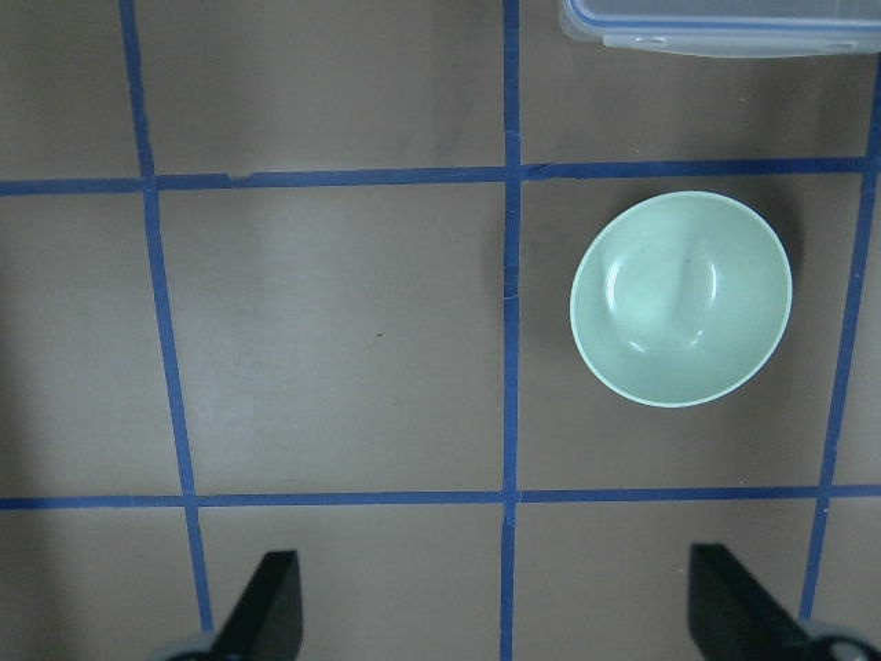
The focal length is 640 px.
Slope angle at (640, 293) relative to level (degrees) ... 1
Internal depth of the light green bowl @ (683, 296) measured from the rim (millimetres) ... 52
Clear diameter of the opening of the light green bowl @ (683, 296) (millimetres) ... 126
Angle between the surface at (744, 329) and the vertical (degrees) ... 25
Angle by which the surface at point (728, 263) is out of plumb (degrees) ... 35
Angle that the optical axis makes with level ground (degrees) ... 75
